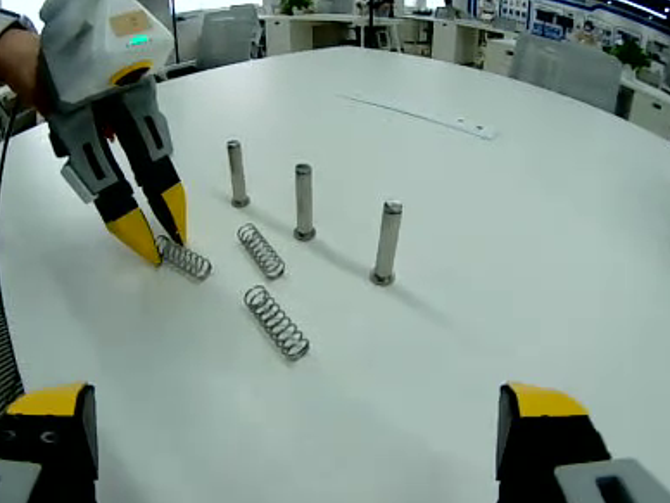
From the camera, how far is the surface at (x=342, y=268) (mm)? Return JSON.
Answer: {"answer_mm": 261}
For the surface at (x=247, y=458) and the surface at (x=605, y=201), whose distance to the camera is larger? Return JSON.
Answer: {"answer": "surface at (x=605, y=201)"}
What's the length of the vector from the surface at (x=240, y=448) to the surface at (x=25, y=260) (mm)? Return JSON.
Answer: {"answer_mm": 260}
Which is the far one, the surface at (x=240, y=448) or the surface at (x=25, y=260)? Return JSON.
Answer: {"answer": "surface at (x=25, y=260)"}
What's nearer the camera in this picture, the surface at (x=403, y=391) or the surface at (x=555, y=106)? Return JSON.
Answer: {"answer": "surface at (x=403, y=391)"}
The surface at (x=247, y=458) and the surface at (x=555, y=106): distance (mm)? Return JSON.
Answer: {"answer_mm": 901}
